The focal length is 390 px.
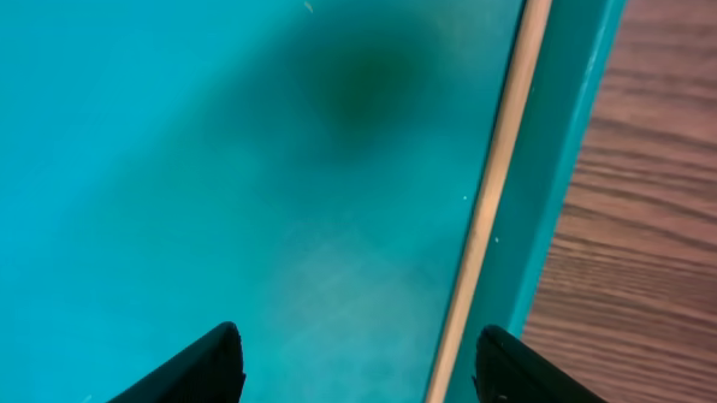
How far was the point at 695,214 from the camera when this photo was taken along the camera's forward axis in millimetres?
135

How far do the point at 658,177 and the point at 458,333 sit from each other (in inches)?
3.54

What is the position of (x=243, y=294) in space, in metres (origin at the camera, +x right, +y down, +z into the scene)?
(-0.047, 0.038, 0.160)

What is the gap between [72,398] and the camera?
0.190 metres

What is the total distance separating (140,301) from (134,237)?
0.099ft

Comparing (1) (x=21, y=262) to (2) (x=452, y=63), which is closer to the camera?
(2) (x=452, y=63)

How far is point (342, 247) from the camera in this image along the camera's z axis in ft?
0.489

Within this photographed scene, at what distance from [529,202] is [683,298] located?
7.4 cm

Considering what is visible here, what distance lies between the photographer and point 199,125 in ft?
0.460

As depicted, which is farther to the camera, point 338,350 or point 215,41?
point 338,350

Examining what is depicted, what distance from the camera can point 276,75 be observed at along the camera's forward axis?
0.433 feet

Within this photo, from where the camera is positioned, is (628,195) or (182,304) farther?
(182,304)

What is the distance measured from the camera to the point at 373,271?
5.94 inches

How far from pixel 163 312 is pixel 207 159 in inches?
2.89

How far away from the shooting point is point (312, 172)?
5.56 inches

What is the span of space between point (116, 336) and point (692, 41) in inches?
9.64

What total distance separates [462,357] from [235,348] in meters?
0.101

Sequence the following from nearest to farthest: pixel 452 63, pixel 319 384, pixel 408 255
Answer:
pixel 452 63 < pixel 408 255 < pixel 319 384

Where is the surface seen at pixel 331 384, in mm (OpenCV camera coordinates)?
(-12, 80, 170)

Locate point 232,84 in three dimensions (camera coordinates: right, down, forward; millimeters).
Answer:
(-43, -40, 135)

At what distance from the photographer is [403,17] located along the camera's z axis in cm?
12.3

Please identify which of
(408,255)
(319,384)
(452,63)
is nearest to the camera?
(452,63)

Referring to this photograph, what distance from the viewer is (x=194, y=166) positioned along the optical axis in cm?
14.5
